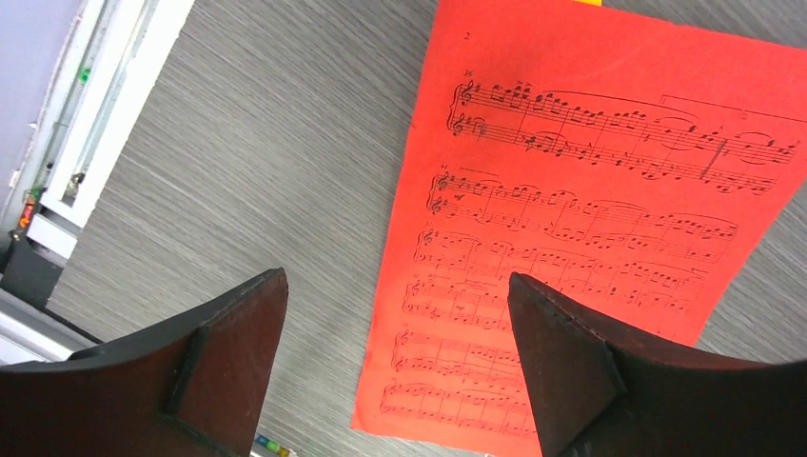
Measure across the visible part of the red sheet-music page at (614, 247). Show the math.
True size ≈ 20.8 cm
Endpoints: (396, 200), (735, 274)
Size in pixels = √((735 - 396)² + (274 - 200)²) = 347 px
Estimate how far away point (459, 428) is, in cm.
29.7
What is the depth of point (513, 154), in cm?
21.6
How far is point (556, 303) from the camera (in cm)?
10.9
